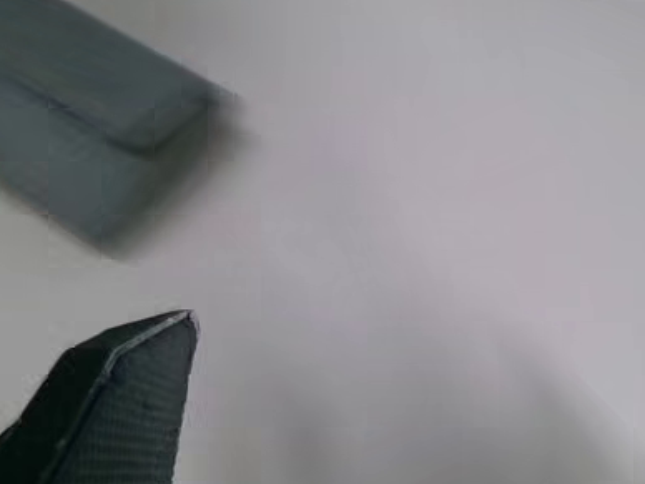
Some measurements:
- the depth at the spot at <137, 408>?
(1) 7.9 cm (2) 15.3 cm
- 1
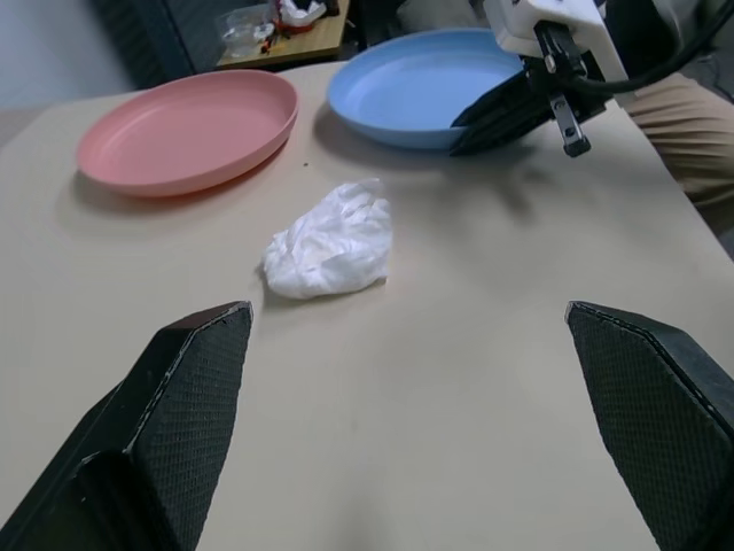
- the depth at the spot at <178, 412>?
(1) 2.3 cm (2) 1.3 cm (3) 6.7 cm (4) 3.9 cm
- 3
